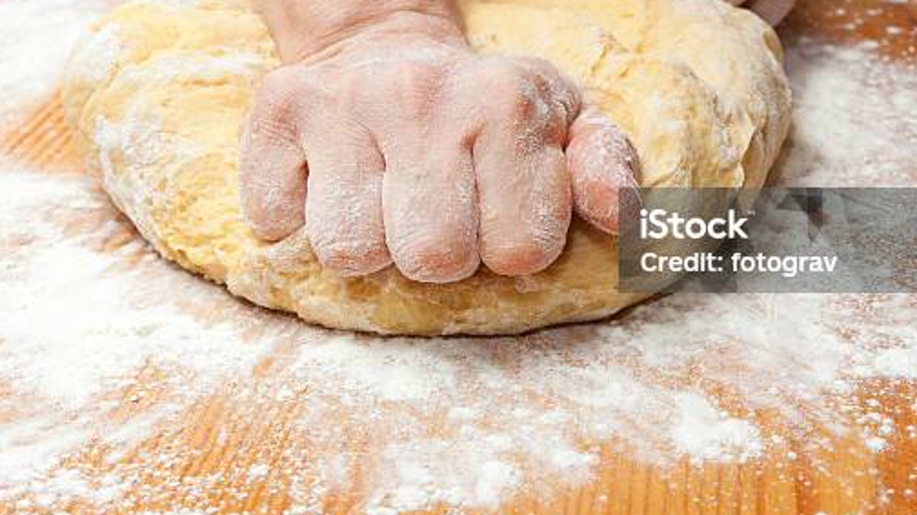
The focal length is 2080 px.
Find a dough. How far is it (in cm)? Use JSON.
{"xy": [583, 26], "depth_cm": 54.7}
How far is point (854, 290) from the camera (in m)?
0.511
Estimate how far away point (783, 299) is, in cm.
50.8
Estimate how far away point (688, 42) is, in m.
0.552
